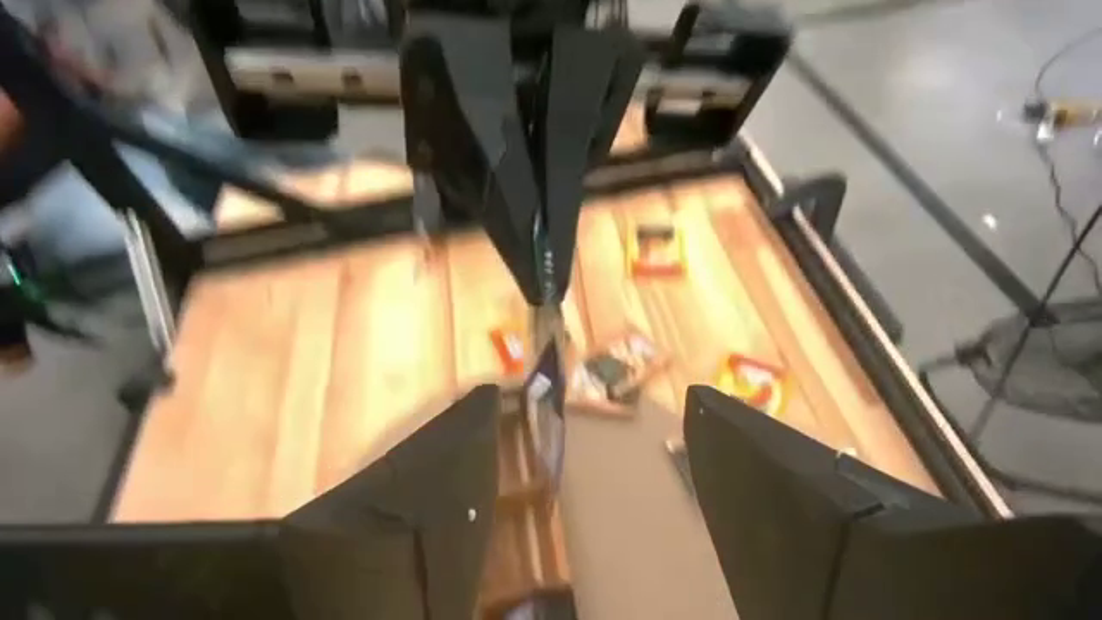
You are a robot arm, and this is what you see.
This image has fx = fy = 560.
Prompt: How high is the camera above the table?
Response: 0.468 m

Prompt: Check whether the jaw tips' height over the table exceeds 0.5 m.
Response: No

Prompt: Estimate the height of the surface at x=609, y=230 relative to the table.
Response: 0.000 m

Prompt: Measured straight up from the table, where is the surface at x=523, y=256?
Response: 0.368 m

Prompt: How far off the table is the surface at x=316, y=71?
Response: 0.392 m

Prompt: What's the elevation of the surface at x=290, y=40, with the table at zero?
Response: 0.401 m

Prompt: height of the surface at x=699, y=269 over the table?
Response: 0.000 m

